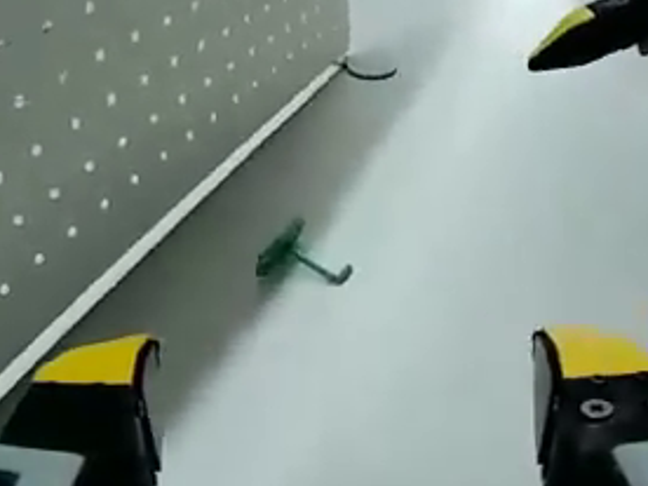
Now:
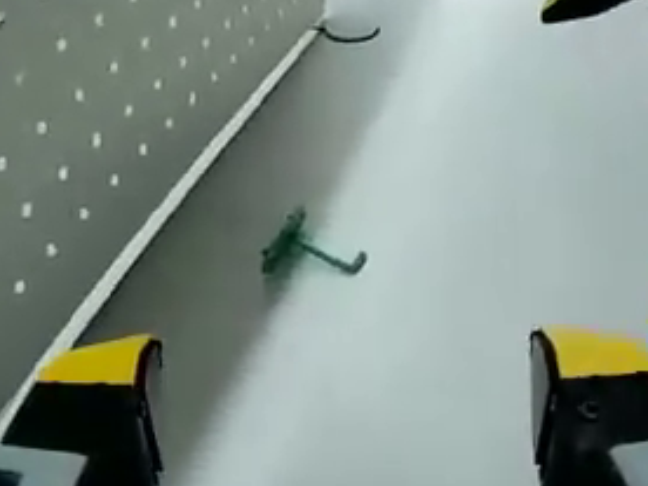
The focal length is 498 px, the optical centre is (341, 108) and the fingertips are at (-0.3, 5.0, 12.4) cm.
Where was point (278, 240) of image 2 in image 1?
[273, 247]
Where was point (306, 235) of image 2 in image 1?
[301, 247]
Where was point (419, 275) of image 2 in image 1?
[410, 289]
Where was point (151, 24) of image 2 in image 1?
[181, 45]
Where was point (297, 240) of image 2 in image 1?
[292, 249]
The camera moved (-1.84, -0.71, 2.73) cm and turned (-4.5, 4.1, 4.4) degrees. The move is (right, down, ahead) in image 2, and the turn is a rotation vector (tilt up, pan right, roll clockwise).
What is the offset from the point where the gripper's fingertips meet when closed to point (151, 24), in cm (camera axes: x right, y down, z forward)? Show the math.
Match in image 1: (181, 45)
Lens distortion: too large to triangulate
Depth ≈ 24.8 cm
Right of the camera ≈ -10.1 cm
Down from the camera ≈ -4.5 cm
From the fingertips = (right, down, depth) - fingertips = (-10.1, -4.5, 24.8) - (-0.3, 5.0, 12.4) = (-9.8, -9.5, 12.4) cm
Between the fingers? no
